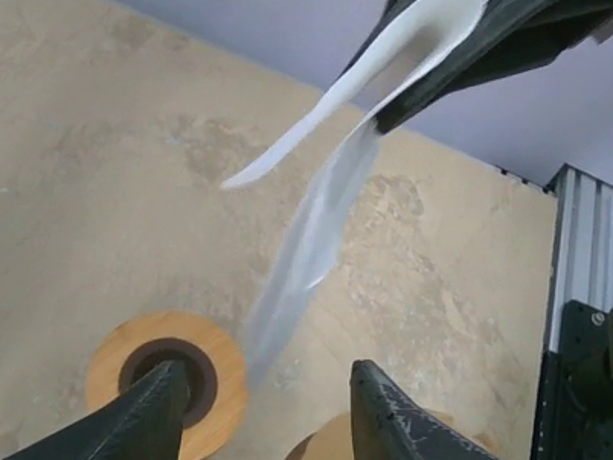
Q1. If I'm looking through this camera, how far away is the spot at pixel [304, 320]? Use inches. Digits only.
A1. 22.3

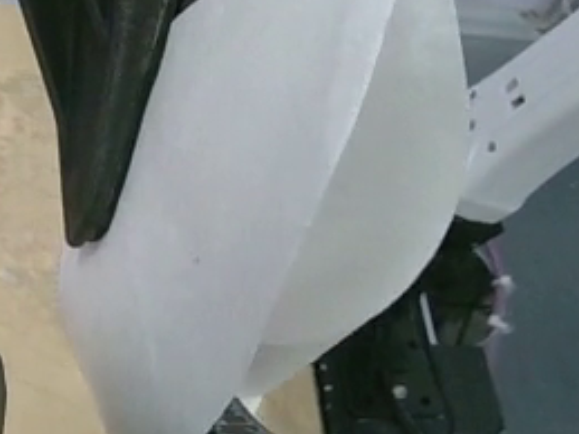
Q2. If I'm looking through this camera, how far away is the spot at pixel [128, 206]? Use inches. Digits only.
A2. 6.0

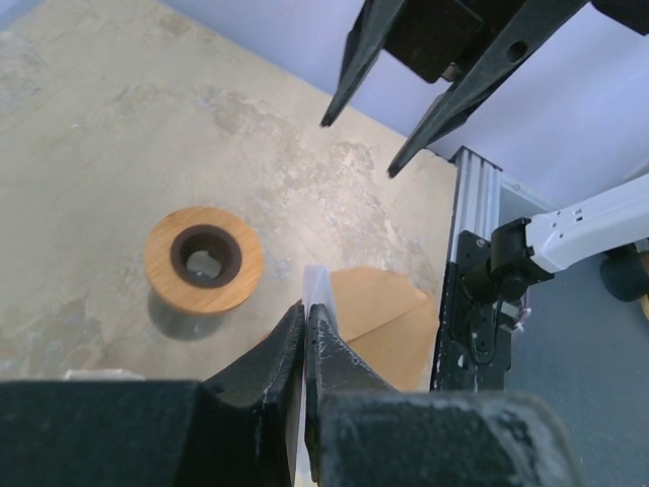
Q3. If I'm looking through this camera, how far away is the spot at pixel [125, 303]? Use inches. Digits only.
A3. 17.0

